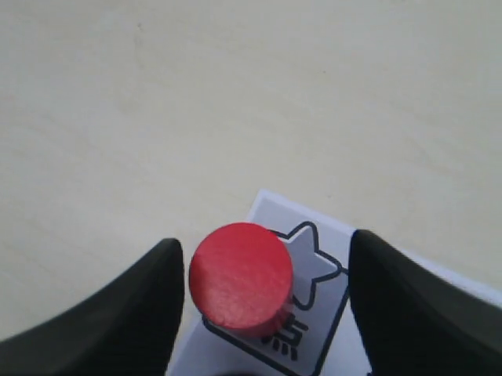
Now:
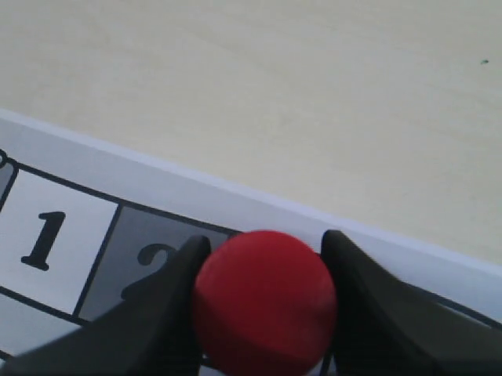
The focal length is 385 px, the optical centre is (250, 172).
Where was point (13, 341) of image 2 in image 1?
out of view
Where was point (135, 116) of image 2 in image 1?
[462, 247]
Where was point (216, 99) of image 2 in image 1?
out of view
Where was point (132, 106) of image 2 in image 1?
[457, 237]
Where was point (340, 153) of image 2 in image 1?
out of view
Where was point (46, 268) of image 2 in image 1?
out of view
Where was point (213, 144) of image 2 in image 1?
out of view
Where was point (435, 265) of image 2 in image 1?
out of view
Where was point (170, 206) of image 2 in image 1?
out of view
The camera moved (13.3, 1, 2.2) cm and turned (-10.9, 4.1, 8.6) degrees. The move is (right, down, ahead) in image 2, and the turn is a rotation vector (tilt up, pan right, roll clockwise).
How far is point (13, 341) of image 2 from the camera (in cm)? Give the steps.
Same point in image 1: out of view, so can't triangulate
Depth: about 14.5 cm
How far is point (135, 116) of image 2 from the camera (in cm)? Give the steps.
Same point in image 1: (462, 247)
Lens distortion: small
Corrected for the turn = (462, 247) rotated by (10.9, -4.1, -8.6) degrees = (428, 143)
Shift in x = 428 - 135 = 293 px
Pixels from centre = 428 - 250 = 178 px
Depth = (focal length * move right - pixels from centre * move ahead) / shift = (385 * 13.3 - 178 * 2.2) / 293 = (5120.5 - 391.6) / 293 = 4728.9 / 293 = 16.1 cm
